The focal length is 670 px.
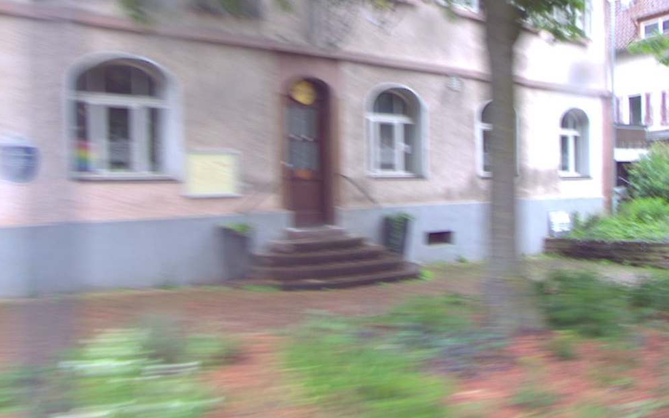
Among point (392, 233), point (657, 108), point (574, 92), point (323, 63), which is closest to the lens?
point (323, 63)

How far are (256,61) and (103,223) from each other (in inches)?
141

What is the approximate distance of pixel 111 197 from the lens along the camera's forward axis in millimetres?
9220

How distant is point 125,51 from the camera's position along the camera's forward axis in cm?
933

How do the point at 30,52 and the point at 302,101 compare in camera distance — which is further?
the point at 302,101

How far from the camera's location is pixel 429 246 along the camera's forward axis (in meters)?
13.4

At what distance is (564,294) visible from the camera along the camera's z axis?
591cm

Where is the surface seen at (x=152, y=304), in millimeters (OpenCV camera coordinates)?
(-2230, 1126, 8107)

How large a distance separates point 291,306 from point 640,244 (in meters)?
9.42

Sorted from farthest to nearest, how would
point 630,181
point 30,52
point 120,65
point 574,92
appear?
point 630,181 > point 574,92 > point 120,65 > point 30,52

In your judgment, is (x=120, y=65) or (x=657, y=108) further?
(x=657, y=108)

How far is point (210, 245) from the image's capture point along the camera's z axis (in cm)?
1015

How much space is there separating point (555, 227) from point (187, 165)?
987cm

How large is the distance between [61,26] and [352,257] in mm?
8346

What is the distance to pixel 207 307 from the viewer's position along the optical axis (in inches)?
316

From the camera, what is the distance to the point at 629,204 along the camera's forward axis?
57.3ft

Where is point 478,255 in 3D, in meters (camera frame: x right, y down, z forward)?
(3.06, 0.95, 14.47)

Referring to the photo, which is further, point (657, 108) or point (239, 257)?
point (657, 108)

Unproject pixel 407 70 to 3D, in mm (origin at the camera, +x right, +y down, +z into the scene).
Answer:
(1410, -2582, 13062)

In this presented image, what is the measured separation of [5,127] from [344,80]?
5.85 meters

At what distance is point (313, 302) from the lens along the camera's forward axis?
27.8 feet

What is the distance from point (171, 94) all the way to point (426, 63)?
5559 mm

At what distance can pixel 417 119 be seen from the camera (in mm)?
13607
